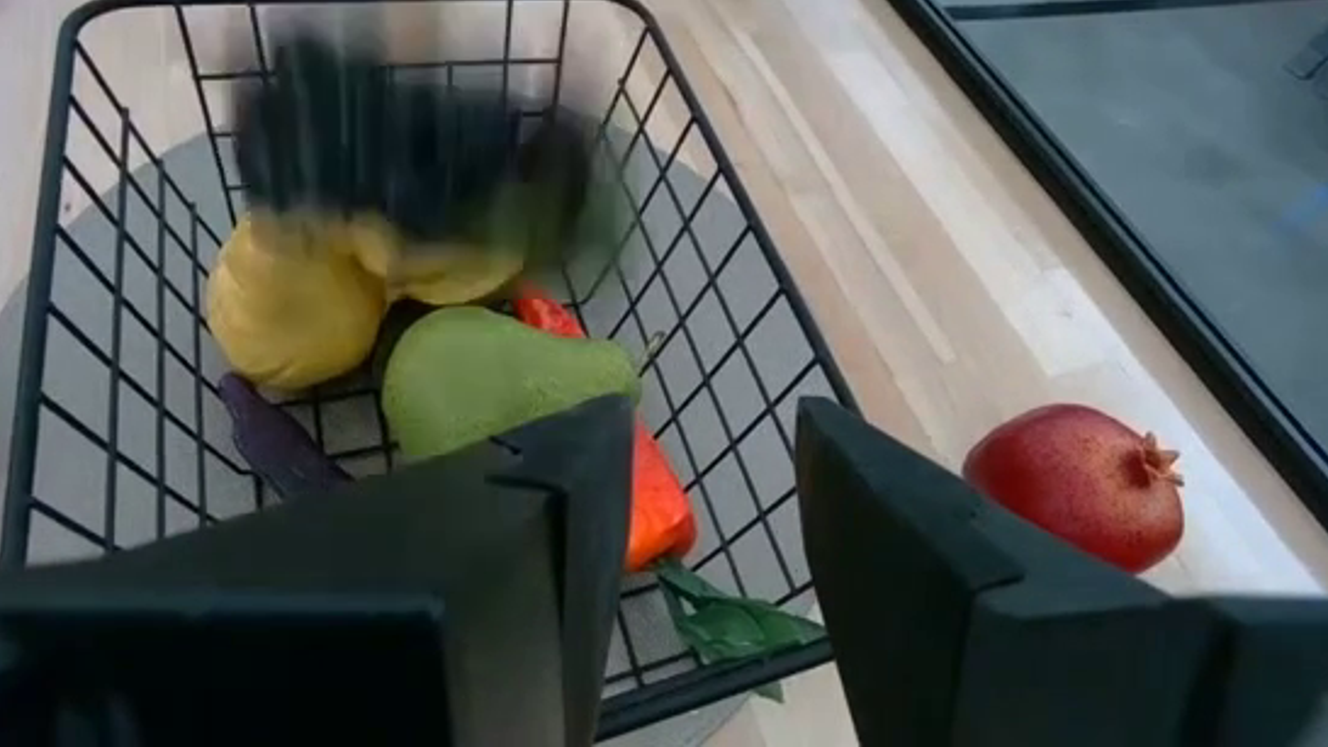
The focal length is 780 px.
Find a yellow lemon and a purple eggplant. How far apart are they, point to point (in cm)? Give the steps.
Yellow lemon: at (295, 305), depth ≈ 29.3 cm
Purple eggplant: at (276, 436), depth ≈ 29.6 cm
Difference in the image plane ≈ 5.1 cm
Depth difference = 29.6 − 29.3 = 0.3 cm
Straight-line distance = √(difference in the image plane² + depth difference²) = √(5.1² + 0.3²) = 5.1 cm
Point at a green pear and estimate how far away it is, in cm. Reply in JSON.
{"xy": [494, 378], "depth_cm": 27.2}
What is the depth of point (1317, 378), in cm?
182.3
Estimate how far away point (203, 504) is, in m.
0.290
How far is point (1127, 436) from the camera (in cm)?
31.2
